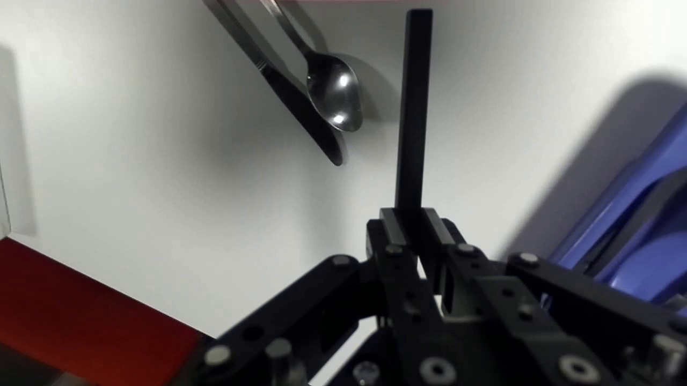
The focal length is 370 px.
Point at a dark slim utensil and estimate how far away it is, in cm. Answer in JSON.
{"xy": [415, 108], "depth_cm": 15.6}
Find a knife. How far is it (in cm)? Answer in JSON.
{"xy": [302, 109], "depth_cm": 29.6}
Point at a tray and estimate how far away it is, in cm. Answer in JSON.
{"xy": [606, 214], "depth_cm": 23.6}
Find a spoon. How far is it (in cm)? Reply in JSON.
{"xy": [332, 90], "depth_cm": 26.9}
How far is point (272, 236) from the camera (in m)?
0.37
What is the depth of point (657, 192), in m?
0.25
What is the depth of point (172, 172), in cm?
36.5
